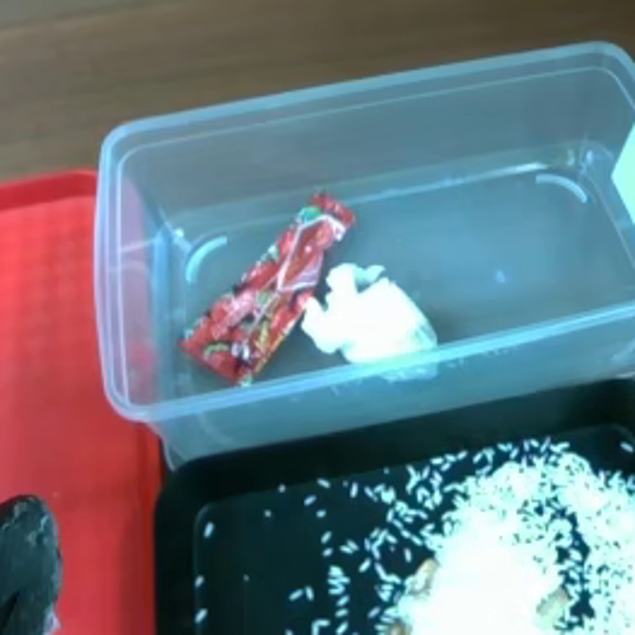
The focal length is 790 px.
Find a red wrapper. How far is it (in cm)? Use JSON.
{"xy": [232, 339], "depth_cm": 45.6}
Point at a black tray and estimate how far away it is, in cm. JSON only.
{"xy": [259, 561], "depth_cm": 40.2}
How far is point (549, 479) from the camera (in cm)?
42.8
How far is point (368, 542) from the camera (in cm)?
40.9
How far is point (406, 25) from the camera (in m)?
0.642
